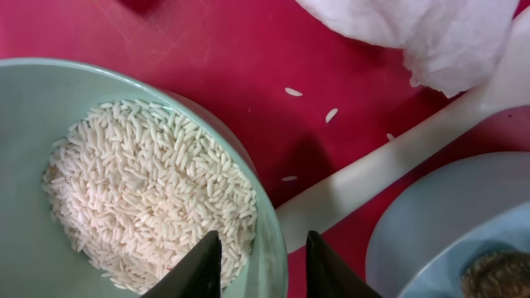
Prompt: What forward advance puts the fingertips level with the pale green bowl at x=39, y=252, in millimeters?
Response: 13

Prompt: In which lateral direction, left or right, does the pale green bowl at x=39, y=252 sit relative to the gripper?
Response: left

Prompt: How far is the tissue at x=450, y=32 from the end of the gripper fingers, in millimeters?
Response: 81

